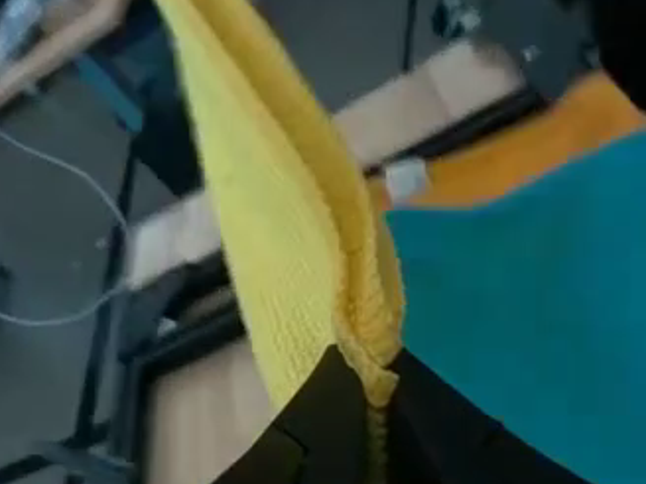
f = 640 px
pixel (x=611, y=136)/pixel (x=48, y=260) closer to camera - pixel (x=611, y=136)
closest to lens, pixel (x=410, y=40) or pixel (x=538, y=457) - pixel (x=538, y=457)
true distance pixel (x=48, y=260) to pixel (x=46, y=400) - 786 millimetres
depth of pixel (x=186, y=445) - 386 millimetres
farther object (pixel (x=402, y=185) | pixel (x=46, y=400)) - pixel (x=46, y=400)
line length pixel (x=402, y=185) to pixel (x=186, y=445) - 205 millimetres
Distance (pixel (x=611, y=136), pixel (x=410, y=40)) - 2132 millimetres
